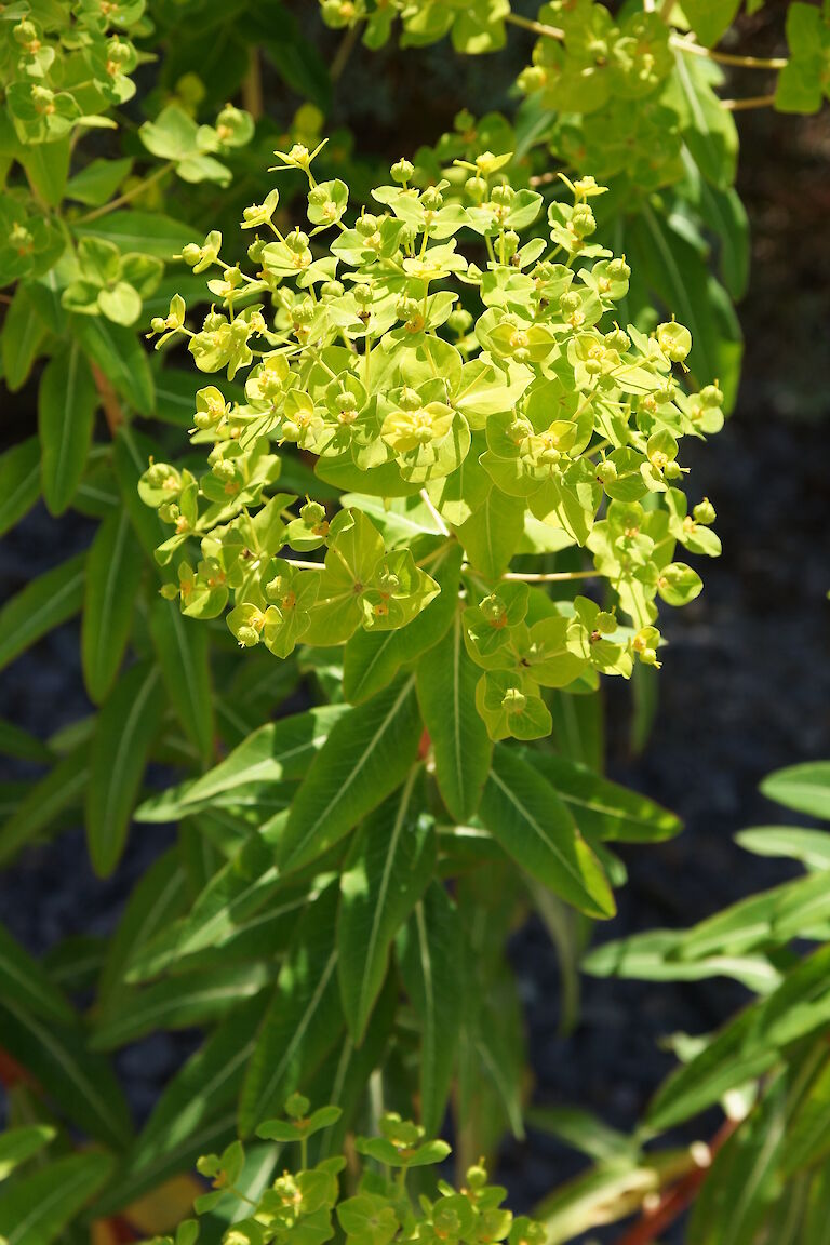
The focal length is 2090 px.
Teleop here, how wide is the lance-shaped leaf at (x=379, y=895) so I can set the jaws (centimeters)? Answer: Best guess: 2.1 centimeters.
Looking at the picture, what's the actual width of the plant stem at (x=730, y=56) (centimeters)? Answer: My estimate is 0.3 centimeters.
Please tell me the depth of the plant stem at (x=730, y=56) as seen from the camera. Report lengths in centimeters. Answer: Depth: 63.0 centimeters.
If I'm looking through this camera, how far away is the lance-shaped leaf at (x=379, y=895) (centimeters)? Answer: Depth: 58.0 centimeters.
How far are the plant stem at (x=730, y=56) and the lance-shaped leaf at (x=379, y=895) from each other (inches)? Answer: About 10.7 inches apart.
